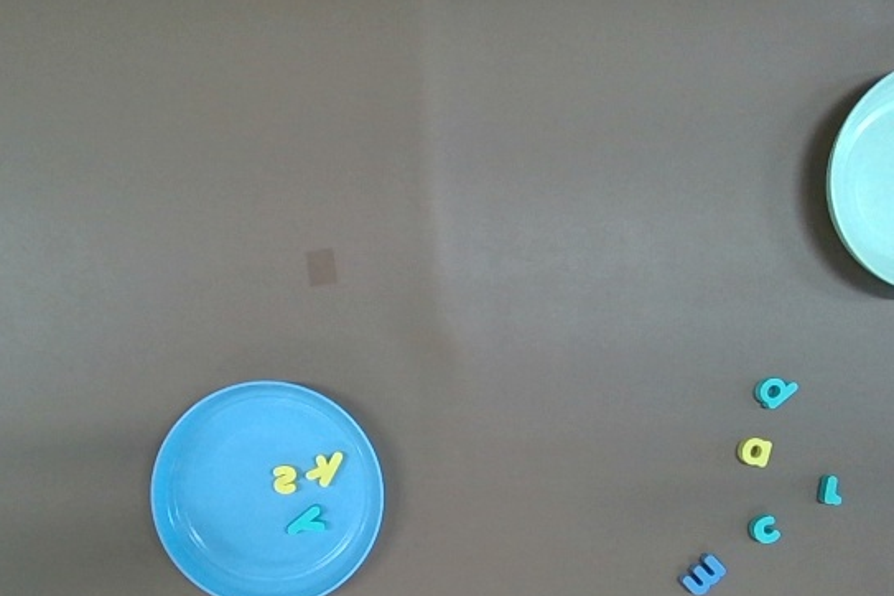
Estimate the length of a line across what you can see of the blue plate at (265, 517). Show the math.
Actual size ~ 19.7 cm
Edges: (152, 495), (382, 495)
Apparent size = 382 - 152 = 230 px
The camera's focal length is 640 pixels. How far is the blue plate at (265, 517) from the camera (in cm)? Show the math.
Depth = focal length * actual size / apparent size = 640 * 19.7 / 230 = 54.8 cm
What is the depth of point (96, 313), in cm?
54.9
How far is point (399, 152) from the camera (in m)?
0.541
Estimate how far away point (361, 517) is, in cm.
55.8
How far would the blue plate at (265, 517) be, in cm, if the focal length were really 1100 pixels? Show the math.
Depth = focal length * actual size / apparent size = 1100 * 19.7 / 230 = 94.2 cm
